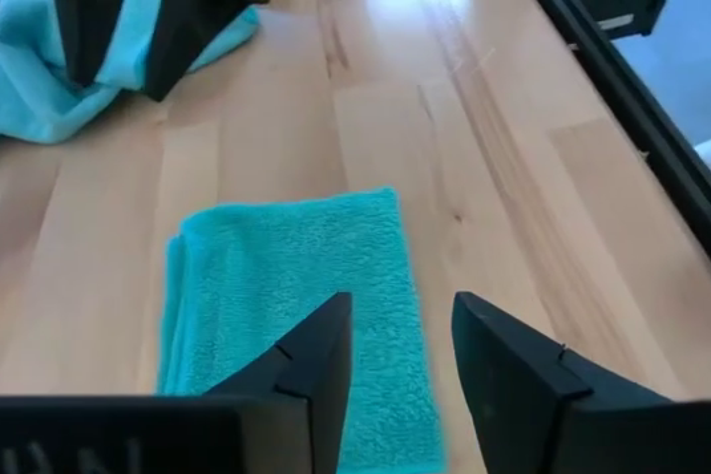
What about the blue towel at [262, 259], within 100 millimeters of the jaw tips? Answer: no
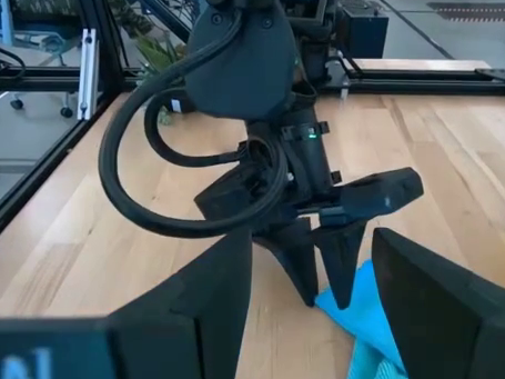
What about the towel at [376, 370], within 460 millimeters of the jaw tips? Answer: yes
